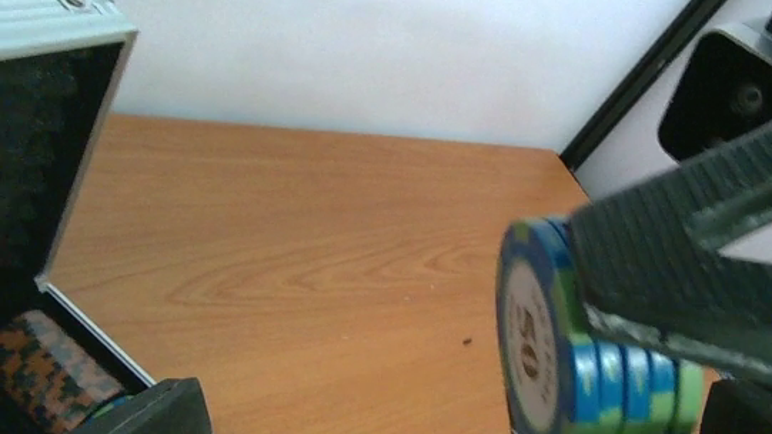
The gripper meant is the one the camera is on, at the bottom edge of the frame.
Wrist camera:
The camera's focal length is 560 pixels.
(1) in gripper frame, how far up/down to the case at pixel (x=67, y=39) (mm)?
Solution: 46 up
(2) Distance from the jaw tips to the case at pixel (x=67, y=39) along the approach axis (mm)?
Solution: 124
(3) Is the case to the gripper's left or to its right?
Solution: left
